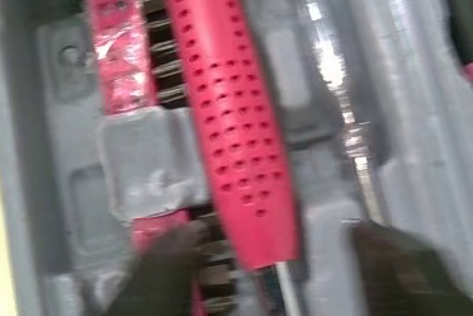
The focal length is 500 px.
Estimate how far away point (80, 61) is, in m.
0.160
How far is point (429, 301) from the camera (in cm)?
7.0
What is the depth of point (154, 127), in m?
0.145
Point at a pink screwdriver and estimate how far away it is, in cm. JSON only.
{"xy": [230, 108], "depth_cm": 13.7}
